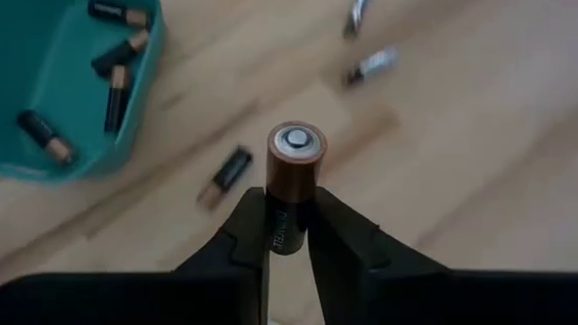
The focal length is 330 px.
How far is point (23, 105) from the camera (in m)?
0.238
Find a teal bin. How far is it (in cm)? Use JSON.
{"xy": [33, 42], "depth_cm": 23.8}
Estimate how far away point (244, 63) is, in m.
0.254
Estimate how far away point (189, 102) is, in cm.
24.8
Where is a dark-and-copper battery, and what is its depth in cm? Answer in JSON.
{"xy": [122, 78], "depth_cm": 23.7}
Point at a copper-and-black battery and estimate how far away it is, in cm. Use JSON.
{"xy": [296, 139], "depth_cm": 8.1}
